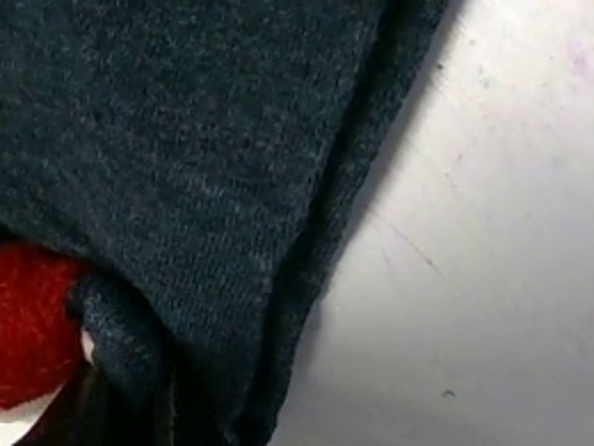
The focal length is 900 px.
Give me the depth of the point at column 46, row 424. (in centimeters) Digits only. 10.7
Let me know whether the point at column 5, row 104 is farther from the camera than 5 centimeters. yes
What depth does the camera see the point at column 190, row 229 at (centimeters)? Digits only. 11.6
